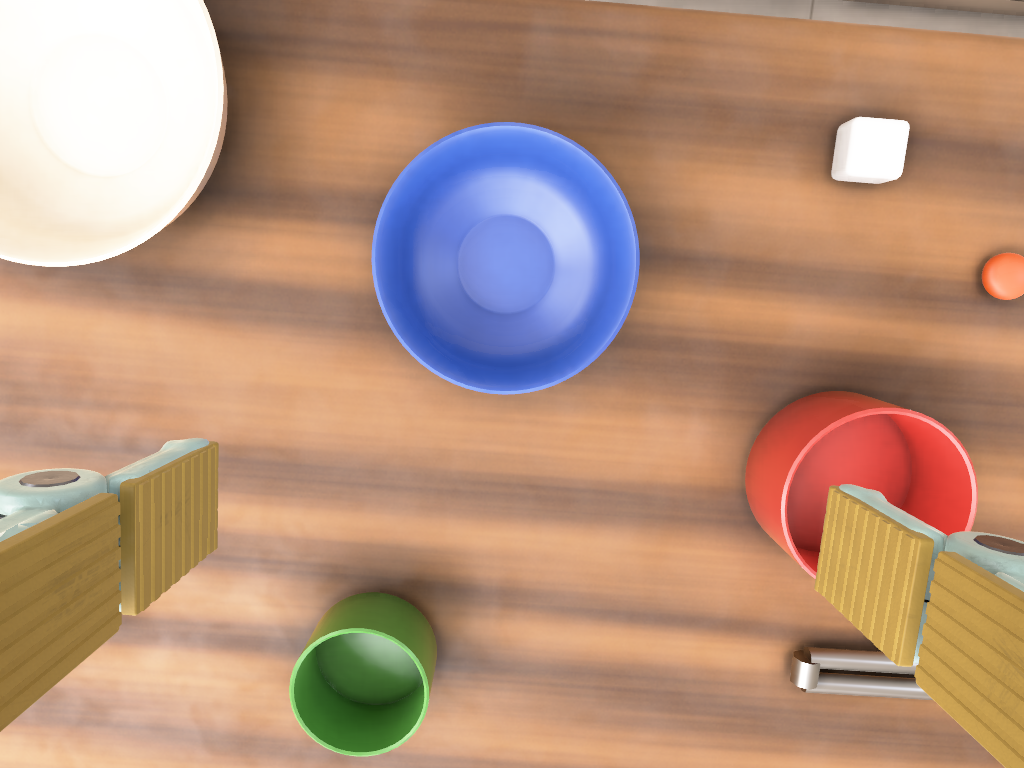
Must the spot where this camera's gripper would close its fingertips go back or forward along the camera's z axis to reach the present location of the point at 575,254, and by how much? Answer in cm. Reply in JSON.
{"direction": "forward", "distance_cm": 16.5}

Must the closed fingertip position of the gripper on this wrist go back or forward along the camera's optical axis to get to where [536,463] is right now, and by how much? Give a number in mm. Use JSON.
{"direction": "forward", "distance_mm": 195}

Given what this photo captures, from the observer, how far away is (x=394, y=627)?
0.37 meters

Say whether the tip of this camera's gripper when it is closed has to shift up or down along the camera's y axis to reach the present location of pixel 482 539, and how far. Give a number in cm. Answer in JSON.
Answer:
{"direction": "down", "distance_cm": 5.4}

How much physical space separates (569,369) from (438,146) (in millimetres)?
124

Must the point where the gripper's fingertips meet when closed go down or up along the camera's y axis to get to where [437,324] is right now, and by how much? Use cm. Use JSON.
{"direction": "up", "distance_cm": 7.1}

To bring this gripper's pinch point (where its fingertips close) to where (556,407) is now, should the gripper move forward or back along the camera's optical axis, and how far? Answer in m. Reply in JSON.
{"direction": "forward", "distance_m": 0.190}

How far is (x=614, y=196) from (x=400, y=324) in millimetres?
121

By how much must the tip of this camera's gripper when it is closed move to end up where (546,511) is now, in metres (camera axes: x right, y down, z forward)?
(0.017, 0.037, 0.199)

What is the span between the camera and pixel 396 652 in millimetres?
405

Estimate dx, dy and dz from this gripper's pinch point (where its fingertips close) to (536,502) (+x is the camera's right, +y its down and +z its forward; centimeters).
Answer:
(1.1, 3.1, 19.9)

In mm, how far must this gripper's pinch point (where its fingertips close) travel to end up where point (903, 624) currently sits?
99

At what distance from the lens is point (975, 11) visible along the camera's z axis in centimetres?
110.3

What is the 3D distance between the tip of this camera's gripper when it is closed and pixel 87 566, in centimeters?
10.8

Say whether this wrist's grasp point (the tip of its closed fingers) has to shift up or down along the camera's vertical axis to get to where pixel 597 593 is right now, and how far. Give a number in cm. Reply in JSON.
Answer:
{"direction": "down", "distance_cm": 8.8}

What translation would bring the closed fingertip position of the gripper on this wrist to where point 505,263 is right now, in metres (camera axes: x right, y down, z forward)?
(-0.007, -0.105, 0.171)

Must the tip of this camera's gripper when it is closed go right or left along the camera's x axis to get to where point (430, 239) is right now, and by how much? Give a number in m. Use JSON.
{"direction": "left", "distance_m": 0.047}

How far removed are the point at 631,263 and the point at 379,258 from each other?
12.2 cm

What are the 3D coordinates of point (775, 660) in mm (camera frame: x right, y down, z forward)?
(162, 170, 411)

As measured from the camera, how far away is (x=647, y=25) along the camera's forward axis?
1.167 feet
